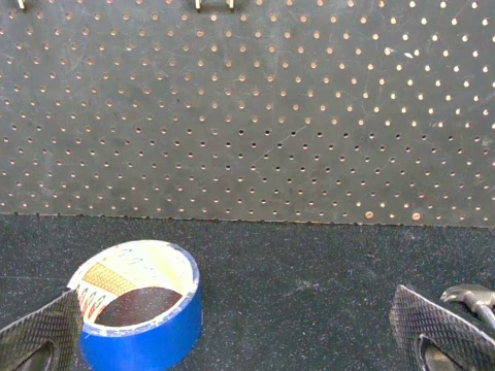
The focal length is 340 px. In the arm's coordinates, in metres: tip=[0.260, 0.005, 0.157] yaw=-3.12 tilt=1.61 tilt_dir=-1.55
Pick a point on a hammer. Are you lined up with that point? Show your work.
Hammer: pixel (483, 297)
Going straight down, the gripper lands: below the image
Error right in the image ≈ 0.196 m
Error up in the image ≈ 0.132 m
Image right, in the arm's axes = (cos(yaw), sin(yaw)) = (cos(-3.12), sin(-3.12)) = (-1.000, -0.022)
Image up, in the arm's axes = (-sin(yaw), cos(yaw)) = (0.022, -1.000)
Move = error right · image right + error up · image up = 0.196 · (-1.000, -0.022) + 0.132 · (0.022, -1.000) = (-0.193, -0.136) m
New position = tip + move = (0.260, 0.005) + (-0.193, -0.136) = (0.067, -0.131) m
Length of the move = √((-0.193)² + (-0.136)²) = 0.236 m
Lined up (within 0.02 m)? 0.236 ≥ 0.02, so no
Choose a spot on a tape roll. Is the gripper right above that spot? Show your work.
Tape roll: pixel (140, 310)
Going straight down, the gripper lands: below the image
Error right in the image ≈ -0.084 m
Error up in the image ≈ 0.104 m
Image right, in the arm's axes = (cos(yaw), sin(yaw)) = (cos(-3.12), sin(-3.12)) = (-1.000, -0.022)
Image up, in the arm's axes = (-sin(yaw), cos(yaw)) = (0.022, -1.000)
Move = error right · image right + error up · image up = -0.084 · (-1.000, -0.022) + 0.104 · (0.022, -1.000) = (0.086, -0.102) m
New position = tip + move = (0.260, 0.005) + (0.086, -0.102) = (0.346, -0.097) m
Length of the move = √(0.086² + (-0.102)²) = 0.133 m
Lined up (within 0.02 m)? 0.133 ≥ 0.02, so no
